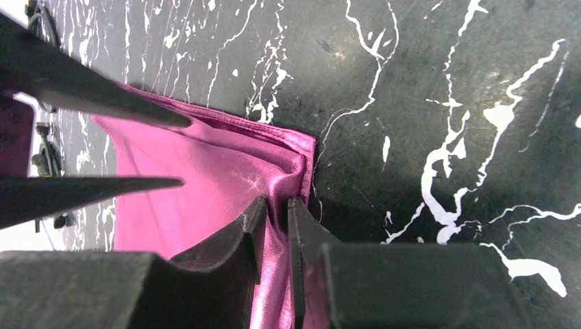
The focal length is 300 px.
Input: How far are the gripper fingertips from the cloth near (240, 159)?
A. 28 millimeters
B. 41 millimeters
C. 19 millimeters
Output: B
